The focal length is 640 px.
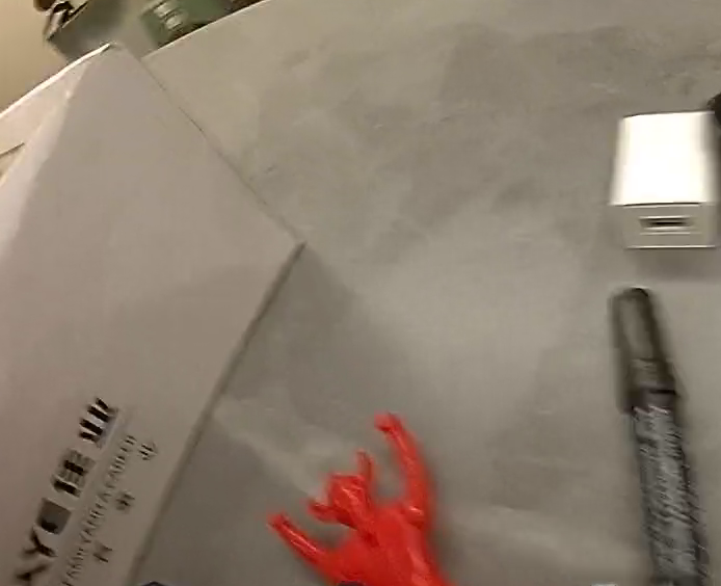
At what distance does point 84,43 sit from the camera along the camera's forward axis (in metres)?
2.164

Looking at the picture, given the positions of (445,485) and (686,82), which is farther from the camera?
(686,82)

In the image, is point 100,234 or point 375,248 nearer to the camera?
point 100,234

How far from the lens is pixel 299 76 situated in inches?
16.30

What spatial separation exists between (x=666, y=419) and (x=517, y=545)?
0.052m

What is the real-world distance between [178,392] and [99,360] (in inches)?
1.50

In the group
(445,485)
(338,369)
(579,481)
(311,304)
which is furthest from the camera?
(311,304)

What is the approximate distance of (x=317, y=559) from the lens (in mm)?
178

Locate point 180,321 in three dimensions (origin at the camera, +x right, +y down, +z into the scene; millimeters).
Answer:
(-67, 8, 233)

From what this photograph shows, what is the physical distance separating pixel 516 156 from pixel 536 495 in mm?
142

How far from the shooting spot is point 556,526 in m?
0.152

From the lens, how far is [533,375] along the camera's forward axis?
18.4 centimetres

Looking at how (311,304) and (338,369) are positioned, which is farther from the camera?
(311,304)

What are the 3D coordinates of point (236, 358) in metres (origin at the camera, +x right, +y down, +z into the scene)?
(-0.051, 0.025, 0.257)

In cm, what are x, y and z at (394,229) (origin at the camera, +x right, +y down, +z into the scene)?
(1.3, -2.6, 26.0)

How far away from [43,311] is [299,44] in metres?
0.331

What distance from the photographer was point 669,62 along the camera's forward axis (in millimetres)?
244

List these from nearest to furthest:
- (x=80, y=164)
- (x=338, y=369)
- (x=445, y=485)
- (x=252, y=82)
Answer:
(x=445, y=485), (x=80, y=164), (x=338, y=369), (x=252, y=82)

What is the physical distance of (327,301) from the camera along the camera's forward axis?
0.254 m

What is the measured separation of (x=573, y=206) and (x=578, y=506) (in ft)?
0.362

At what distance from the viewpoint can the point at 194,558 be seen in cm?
21.0

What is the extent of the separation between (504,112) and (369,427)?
0.154m

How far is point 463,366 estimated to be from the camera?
0.200 meters
